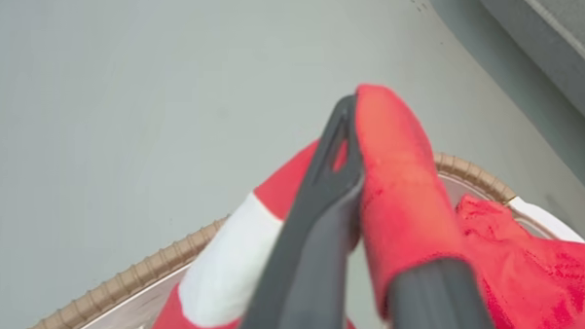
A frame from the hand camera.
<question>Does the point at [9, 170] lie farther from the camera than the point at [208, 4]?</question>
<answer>No</answer>
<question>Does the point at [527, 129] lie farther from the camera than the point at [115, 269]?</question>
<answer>Yes</answer>
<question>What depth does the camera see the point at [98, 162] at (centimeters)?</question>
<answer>~42.9 cm</answer>
